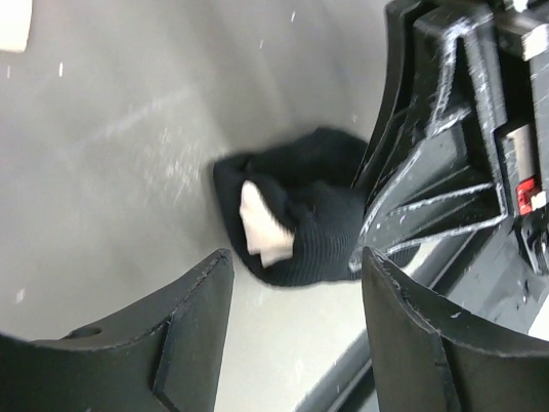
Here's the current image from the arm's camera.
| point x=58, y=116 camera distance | 16.7 cm |
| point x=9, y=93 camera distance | 15.8 cm |
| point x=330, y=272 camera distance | 18.2 cm |
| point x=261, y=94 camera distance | 22.0 cm |
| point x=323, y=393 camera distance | 24.8 cm |
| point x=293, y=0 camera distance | 23.2 cm |
